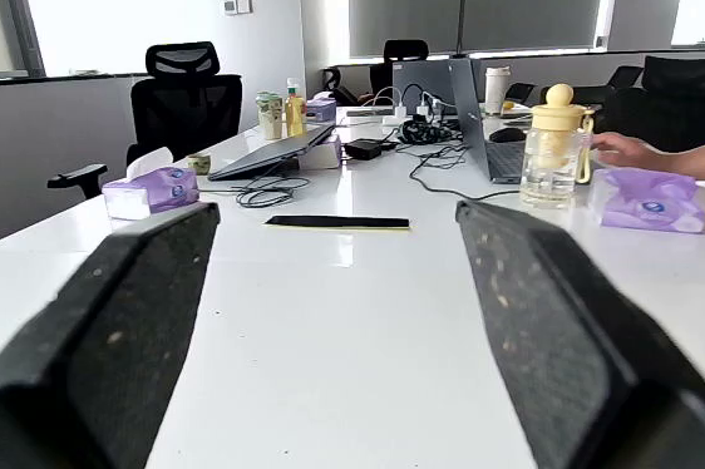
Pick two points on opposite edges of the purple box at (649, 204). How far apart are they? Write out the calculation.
Actual size: about 8.1 cm
Opposite edges: (647, 228), (652, 172)
Size in pixels = sqrt((652 - 647)^2 + (228 - 172)^2) = 56 px
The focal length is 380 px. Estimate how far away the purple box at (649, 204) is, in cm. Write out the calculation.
Distance = focal length * actual size / size in pixels = 380 * 8.1 / 56 = 55.0 cm
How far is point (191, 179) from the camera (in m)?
0.671
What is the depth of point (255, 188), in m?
0.735
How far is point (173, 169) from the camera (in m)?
0.663
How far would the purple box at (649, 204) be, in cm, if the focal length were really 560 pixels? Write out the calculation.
Distance = focal length * actual size / size in pixels = 560 * 8.1 / 56 = 81.0 cm
